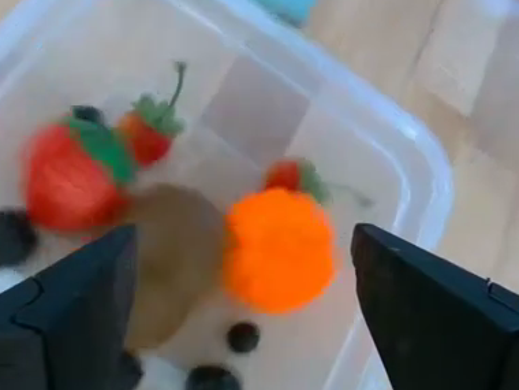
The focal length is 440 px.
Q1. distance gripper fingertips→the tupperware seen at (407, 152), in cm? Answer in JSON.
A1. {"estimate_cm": 19.9}

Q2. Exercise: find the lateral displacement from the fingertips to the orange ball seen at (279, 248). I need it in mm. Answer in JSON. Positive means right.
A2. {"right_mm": 21}

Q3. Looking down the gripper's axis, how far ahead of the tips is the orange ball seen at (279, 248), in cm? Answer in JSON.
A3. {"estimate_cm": 6.7}

